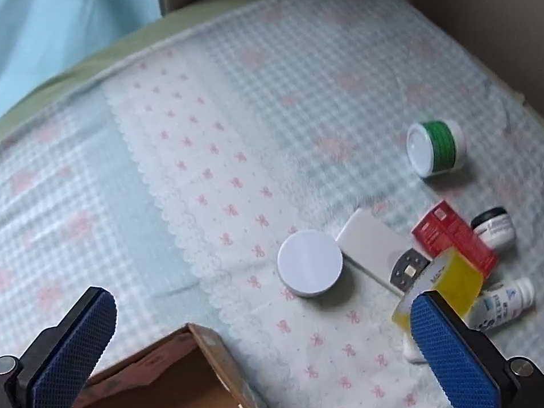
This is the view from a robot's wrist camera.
Assuming identical actual sizes, which would cover more pixels: the green-banded jar or the yellow tape roll?
=> the yellow tape roll
Switching sharp focus from the green-banded jar to the yellow tape roll, should the focus distance move nearer or farther?
=> nearer
